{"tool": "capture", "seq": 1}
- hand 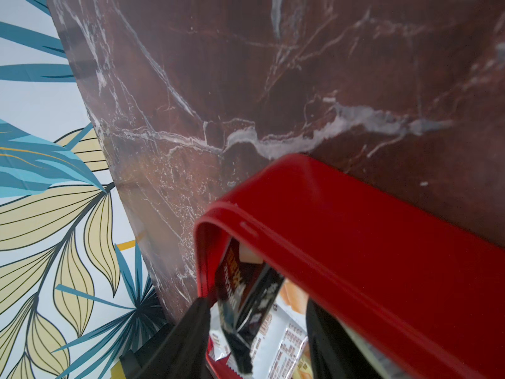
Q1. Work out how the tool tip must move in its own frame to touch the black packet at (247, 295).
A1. 0.005 m left; 0.004 m up; 0.003 m forward

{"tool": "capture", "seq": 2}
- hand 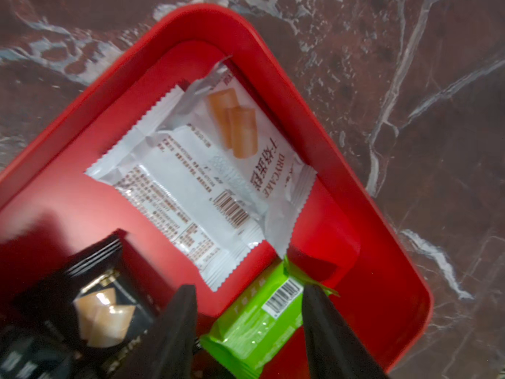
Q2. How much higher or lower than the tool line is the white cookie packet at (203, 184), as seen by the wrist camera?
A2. 0.019 m up

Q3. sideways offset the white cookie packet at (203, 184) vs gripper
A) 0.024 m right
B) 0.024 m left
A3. B) 0.024 m left

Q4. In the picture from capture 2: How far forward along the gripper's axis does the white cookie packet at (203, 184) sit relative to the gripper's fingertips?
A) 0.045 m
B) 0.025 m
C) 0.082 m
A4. A) 0.045 m

